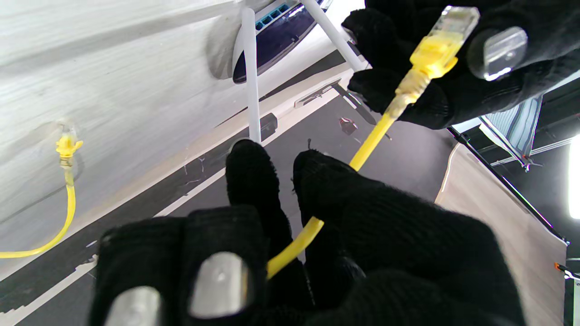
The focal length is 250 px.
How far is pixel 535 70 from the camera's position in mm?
119

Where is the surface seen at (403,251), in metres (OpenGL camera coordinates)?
(0.029, -0.021, -0.060)

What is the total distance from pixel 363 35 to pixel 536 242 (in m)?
1.146

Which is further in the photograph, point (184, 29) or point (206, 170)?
point (206, 170)

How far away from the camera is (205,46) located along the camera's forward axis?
269mm

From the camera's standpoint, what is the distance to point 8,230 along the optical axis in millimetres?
268

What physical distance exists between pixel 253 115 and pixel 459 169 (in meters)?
0.903

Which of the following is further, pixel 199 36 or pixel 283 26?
pixel 283 26

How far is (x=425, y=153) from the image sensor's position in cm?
83.4

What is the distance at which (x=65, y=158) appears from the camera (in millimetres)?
225

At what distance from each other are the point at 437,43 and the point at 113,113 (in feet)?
0.905

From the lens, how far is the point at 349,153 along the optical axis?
0.687 m

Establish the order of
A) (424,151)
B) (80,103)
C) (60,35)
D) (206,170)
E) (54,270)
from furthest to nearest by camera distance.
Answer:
(424,151) > (206,170) > (54,270) > (80,103) > (60,35)

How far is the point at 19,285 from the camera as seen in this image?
1.136 feet

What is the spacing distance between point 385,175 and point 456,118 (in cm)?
61.0

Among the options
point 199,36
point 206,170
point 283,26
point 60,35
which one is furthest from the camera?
point 206,170

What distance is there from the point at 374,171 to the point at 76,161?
2.106ft

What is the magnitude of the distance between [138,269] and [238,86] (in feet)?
1.310

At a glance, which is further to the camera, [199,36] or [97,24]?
[199,36]

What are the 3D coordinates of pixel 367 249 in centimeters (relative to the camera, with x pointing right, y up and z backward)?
(2.3, -2.4, -6.9)

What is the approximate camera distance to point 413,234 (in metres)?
0.060

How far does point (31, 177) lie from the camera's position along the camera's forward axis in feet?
0.753

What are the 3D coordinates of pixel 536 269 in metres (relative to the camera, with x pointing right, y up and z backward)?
(0.814, -0.343, -0.788)
